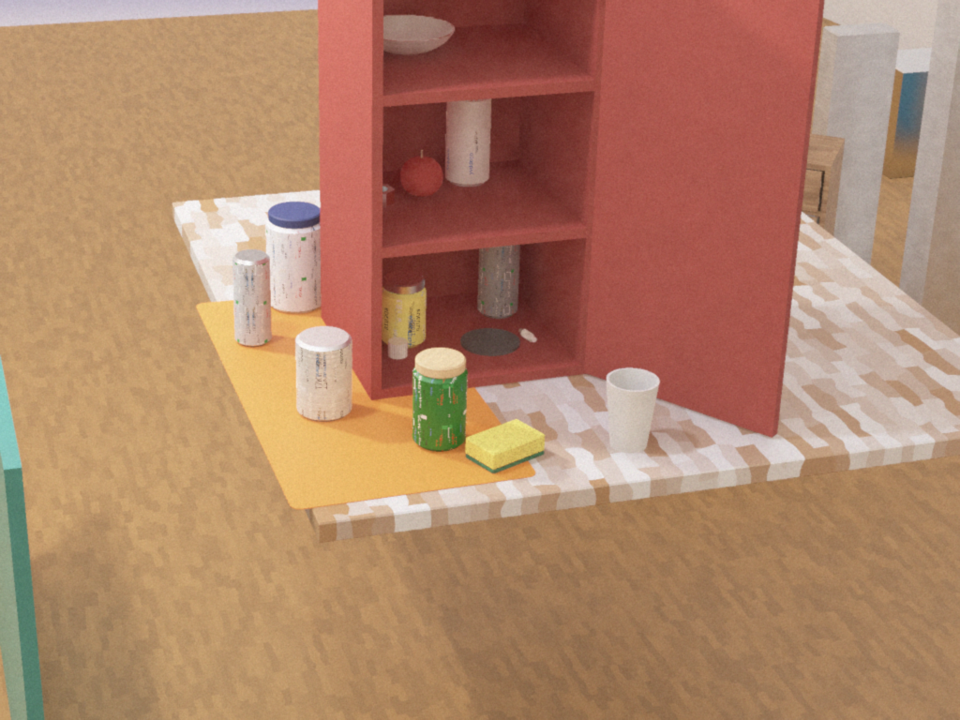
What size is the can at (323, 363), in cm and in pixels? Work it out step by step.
Actual size ~ 12.6 cm
Endpoints: (323, 326), (323, 421)
Size in the image = 421 - 326 = 95 px
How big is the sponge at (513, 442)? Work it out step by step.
Actual size ~ 9.9 cm
Endpoints: (469, 459), (540, 433)
Size in the image = sqrt((540 - 469)**2 + (459 - 433)**2) = 76 px
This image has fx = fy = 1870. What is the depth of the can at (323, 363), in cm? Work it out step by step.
Depth = focal length * actual size / size in the image = 1870 * 12.6 / 95 = 248.0 cm
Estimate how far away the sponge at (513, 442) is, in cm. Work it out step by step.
Depth = focal length * actual size / size in the image = 1870 * 9.9 / 76 = 243.6 cm
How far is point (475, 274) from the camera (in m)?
2.85
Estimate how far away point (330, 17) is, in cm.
252.7
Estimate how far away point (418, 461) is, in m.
2.40
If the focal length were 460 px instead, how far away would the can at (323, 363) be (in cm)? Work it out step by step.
Depth = focal length * actual size / size in the image = 460 * 12.6 / 95 = 61.0 cm
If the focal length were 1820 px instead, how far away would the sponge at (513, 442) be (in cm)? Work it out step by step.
Depth = focal length * actual size / size in the image = 1820 * 9.9 / 76 = 237.1 cm
